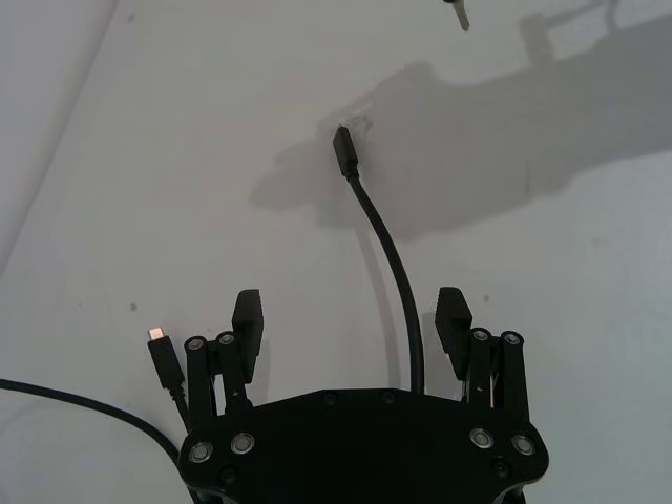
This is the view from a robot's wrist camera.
[request] How far back from the lens is pixel 369,282? No need to be exact. Reply in plain English.
[reply] From where the picture was taken, pixel 369,282 is about 25 cm away.
[request] What distance separates pixel 129,191 from the camera? No need to be exact. Reply in plain English.
[reply] Seen from the camera, pixel 129,191 lies at a depth of 35 cm.
[request] Which one's further back, pixel 368,126 or the white table at 159,158? Reply in plain English.
[reply] Of pixel 368,126 and the white table at 159,158, the camera is farther from the white table at 159,158.
[request] depth from camera for pixel 287,36
No need to be exact. Reply in plain English.
[reply] The z-distance from the camera to pixel 287,36 is 35 cm.
[request] What is the distance between pixel 369,282 and the white table at 159,158, measured point to point? No need to be exact. Reply in plain English.
[reply] In the real scene, pixel 369,282 and the white table at 159,158 are separated by 23 cm, point to point.
